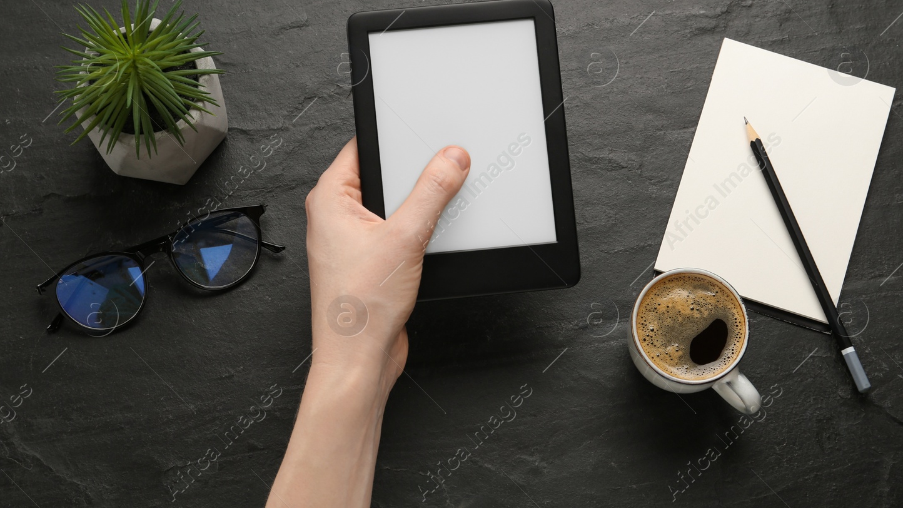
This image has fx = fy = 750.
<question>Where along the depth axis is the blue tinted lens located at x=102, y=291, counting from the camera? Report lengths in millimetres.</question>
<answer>It's roughly 445 millimetres from the lens.</answer>
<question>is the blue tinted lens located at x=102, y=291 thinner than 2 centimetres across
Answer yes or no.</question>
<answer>no</answer>
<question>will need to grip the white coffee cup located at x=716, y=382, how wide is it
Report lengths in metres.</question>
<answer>Roughly 0.060 metres.</answer>
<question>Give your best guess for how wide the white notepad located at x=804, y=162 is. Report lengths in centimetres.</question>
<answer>Roughly 11.0 centimetres.</answer>
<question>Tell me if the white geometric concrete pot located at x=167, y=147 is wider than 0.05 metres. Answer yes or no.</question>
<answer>yes</answer>
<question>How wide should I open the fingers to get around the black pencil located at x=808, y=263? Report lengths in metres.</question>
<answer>The black pencil located at x=808, y=263: about 0.006 metres.</answer>
